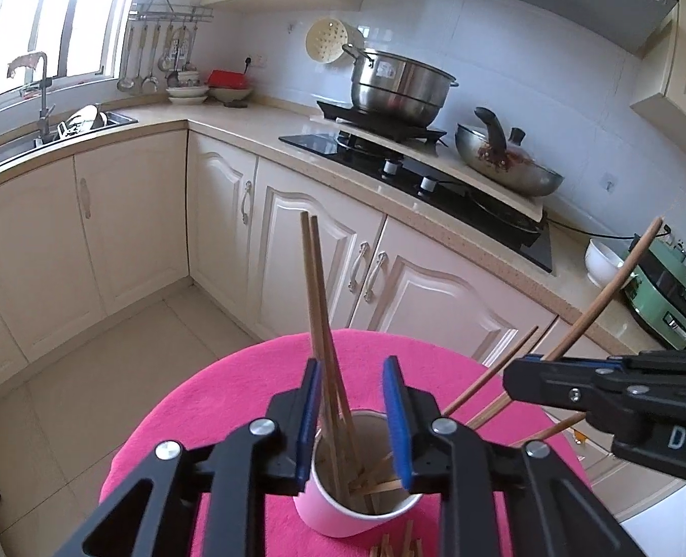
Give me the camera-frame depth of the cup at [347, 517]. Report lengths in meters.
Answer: 0.143
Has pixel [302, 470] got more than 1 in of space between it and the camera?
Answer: yes
